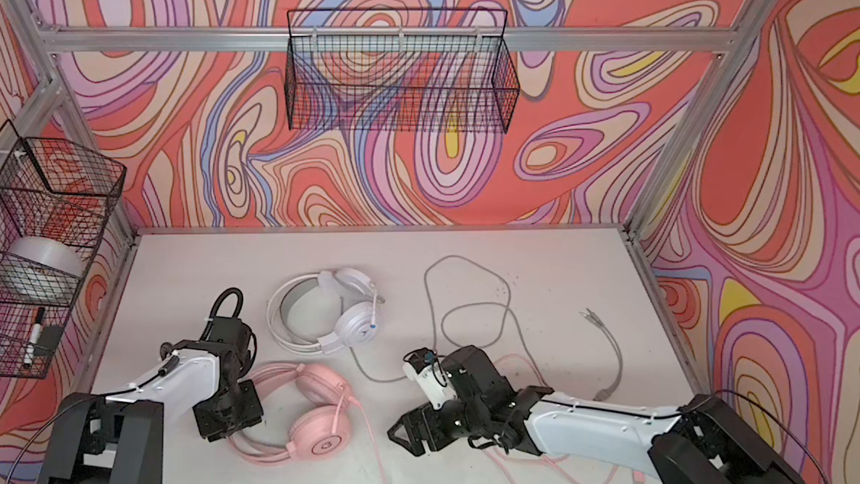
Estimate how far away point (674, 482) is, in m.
0.473
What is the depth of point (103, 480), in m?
0.469
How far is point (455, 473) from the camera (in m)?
0.872
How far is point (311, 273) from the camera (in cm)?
109.5
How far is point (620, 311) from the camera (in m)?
1.098
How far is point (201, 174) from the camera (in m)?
1.165
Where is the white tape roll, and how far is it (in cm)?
(32, 269), 71.1 cm
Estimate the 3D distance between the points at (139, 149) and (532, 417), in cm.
92.9
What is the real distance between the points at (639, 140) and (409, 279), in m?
0.568
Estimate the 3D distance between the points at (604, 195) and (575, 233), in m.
0.108
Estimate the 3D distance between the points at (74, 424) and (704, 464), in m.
0.559
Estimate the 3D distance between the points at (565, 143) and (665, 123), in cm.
19.6
